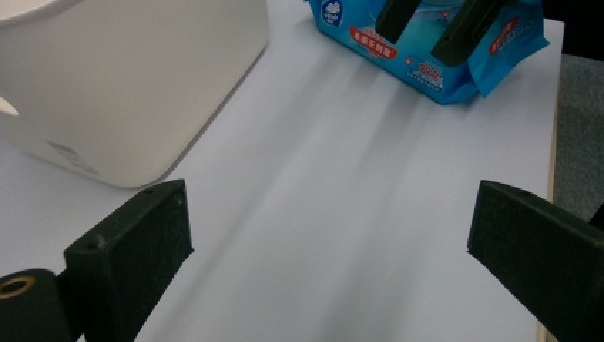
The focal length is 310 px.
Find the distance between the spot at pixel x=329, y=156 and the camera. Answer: 26 centimetres
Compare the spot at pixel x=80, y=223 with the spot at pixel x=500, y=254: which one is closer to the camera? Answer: the spot at pixel x=500, y=254
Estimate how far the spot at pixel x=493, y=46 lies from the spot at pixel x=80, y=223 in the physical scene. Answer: 36 centimetres
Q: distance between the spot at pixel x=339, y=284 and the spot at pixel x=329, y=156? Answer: 11 centimetres
